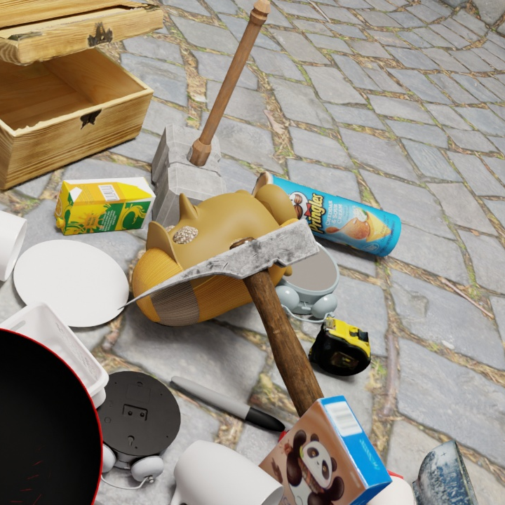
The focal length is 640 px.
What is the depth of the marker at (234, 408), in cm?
71.5
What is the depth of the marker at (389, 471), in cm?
70.7
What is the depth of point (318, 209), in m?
0.953
